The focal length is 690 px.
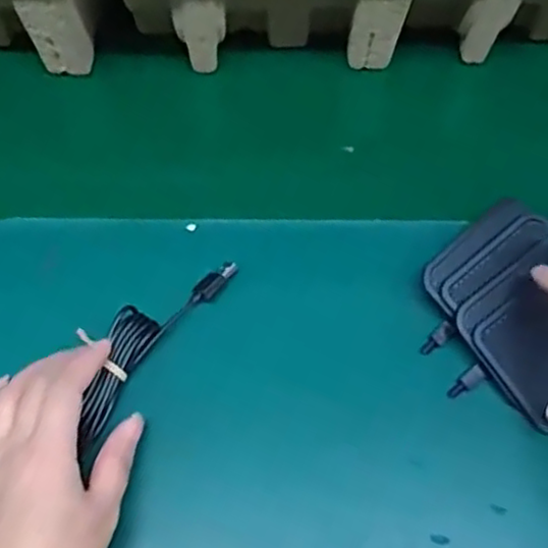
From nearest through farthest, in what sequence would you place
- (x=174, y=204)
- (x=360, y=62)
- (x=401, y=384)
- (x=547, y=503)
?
(x=547, y=503) → (x=401, y=384) → (x=360, y=62) → (x=174, y=204)

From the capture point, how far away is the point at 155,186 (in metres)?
0.590

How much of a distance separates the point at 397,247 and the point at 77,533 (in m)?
0.272

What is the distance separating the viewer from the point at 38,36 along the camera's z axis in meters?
0.508

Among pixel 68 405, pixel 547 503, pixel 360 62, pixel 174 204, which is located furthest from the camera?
pixel 174 204

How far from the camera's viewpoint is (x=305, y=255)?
0.494 meters

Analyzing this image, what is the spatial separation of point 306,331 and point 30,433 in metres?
0.199

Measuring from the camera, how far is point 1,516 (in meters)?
0.345

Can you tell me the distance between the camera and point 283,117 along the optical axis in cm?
59.3

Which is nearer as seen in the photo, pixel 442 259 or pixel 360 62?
pixel 442 259

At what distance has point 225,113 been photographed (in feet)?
1.891

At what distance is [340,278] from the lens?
1.622 feet

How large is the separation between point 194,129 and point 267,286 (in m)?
0.164

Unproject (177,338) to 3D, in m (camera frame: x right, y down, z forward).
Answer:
(-0.066, 0.044, 0.487)

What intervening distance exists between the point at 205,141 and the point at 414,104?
7.25 inches

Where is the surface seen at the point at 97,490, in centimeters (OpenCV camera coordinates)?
(-9.0, 11.0, 36.7)

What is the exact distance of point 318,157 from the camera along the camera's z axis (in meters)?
0.619

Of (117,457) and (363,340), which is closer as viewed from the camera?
(117,457)

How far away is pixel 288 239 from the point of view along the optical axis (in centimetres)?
49.3

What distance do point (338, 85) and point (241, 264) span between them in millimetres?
196

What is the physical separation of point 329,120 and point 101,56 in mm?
195

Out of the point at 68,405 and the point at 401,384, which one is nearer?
the point at 68,405

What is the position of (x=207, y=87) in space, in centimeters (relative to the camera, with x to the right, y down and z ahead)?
(-5.3, -15.1, 55.9)
